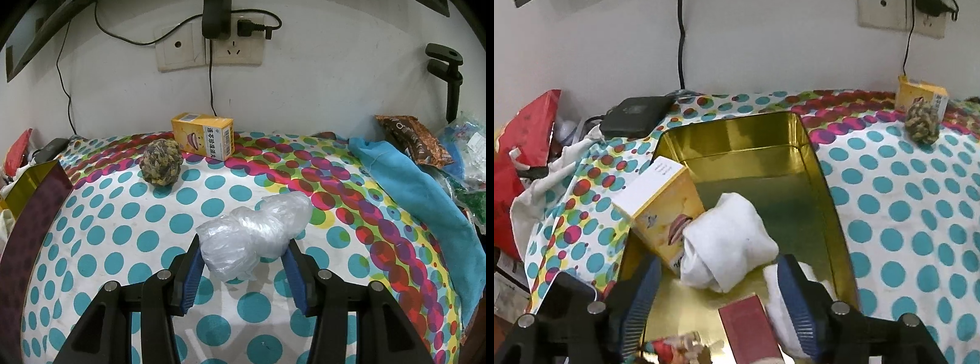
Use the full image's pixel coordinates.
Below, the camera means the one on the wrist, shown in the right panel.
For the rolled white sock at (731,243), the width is 0.069 m.
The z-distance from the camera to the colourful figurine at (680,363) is 0.122 m.
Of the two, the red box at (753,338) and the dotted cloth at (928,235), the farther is the dotted cloth.
